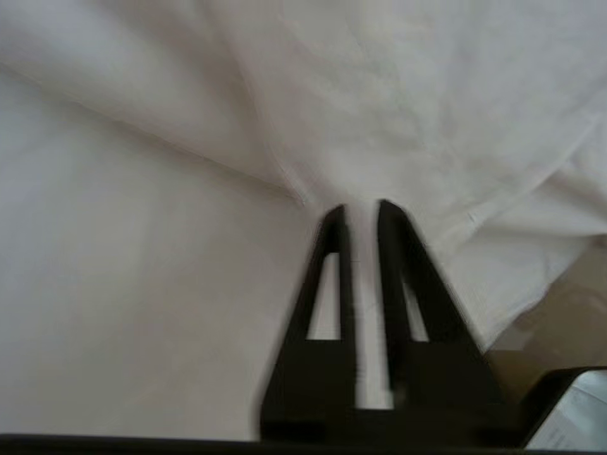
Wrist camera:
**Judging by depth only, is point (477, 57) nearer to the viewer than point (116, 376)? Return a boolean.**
true

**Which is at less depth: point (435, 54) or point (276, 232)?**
point (435, 54)

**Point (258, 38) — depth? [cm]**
13.0 centimetres

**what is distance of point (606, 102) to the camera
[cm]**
16.1 centimetres

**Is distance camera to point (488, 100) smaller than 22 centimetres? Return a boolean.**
true

